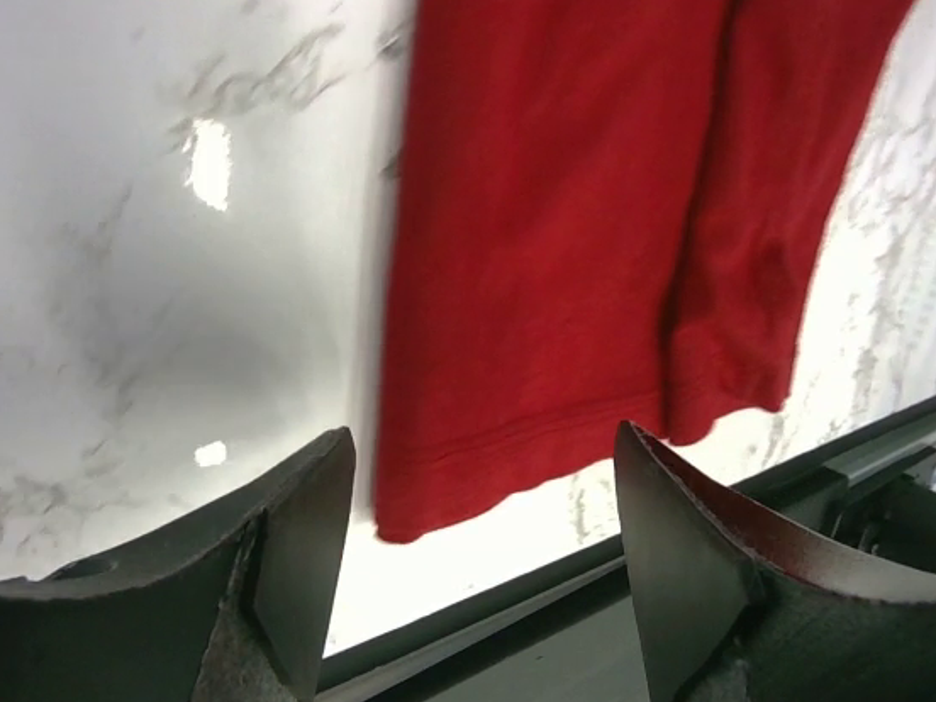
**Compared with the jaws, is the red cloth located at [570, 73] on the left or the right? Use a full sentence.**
To center on the red cloth located at [570, 73], the arm must translate right.

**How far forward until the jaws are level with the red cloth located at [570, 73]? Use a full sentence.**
The gripper's remaining advance to be level with the red cloth located at [570, 73] is 79 millimetres.

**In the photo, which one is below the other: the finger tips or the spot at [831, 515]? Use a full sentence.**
The spot at [831, 515] appears below the finger tips in the photo.

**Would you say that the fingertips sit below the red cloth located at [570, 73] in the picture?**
Yes.

